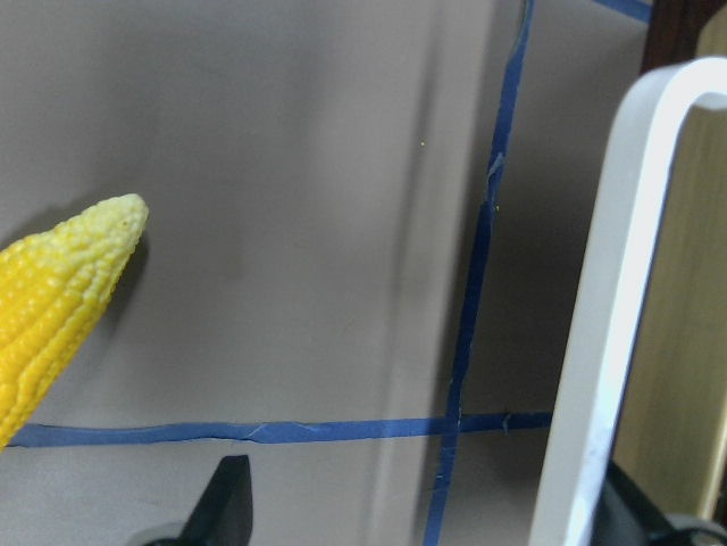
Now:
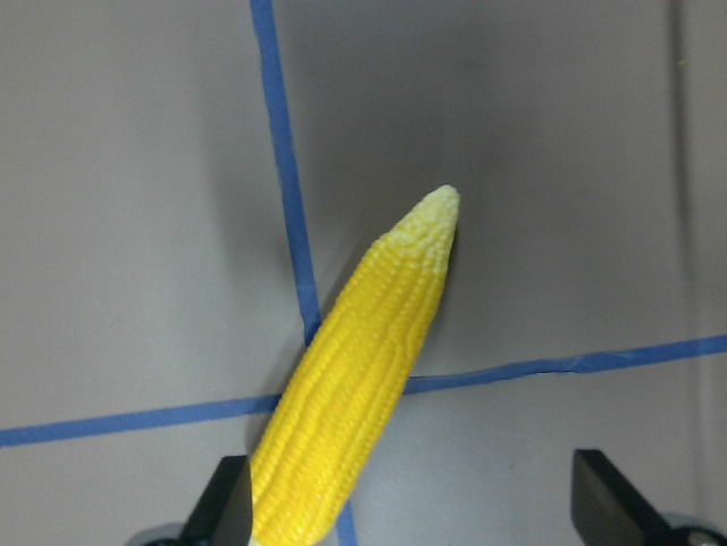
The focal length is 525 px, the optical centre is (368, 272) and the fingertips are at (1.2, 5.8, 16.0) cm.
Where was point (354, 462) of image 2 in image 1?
out of view
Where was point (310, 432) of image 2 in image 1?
out of view
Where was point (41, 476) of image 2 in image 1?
out of view
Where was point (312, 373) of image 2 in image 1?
out of view
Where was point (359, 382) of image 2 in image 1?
out of view
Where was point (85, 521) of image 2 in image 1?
out of view
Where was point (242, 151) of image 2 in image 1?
out of view
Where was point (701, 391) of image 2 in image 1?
[379, 475]
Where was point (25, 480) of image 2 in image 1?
out of view
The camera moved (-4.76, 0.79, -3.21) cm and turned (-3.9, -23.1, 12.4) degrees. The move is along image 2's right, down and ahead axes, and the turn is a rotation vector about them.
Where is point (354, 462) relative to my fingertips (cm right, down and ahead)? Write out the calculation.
In image 1: out of view, so can't triangulate
Estimated depth ~ 24.9 cm
Right of the camera = (x - centre x) * depth / focal length = (354 - 368) * 24.9 / 525 = -0.7 cm
Down from the camera = (y - centre y) * depth / focal length = (462 - 272) * 24.9 / 525 = 9.0 cm
From the fingertips = (right, down, depth) - fingertips = (-0.7, 9.0, 24.9) - (1.2, 5.8, 16.0) = (-1.9, 3.2, 8.9) cm
Is that point where the fingertips would close? no
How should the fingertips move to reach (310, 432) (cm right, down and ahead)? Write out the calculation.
In image 1: out of view, so can't triangulate
Estimated depth ~ 24.5 cm
Right of the camera = (x - centre x) * depth / focal length = (310 - 368) * 24.5 / 525 = -2.7 cm
Down from the camera = (y - centre y) * depth / focal length = (432 - 272) * 24.5 / 525 = 7.5 cm
From the fingertips = (right, down, depth) - fingertips = (-2.7, 7.5, 24.5) - (1.2, 5.8, 16.0) = (-3.9, 1.7, 8.5) cm
Is that point where the fingertips would close? no
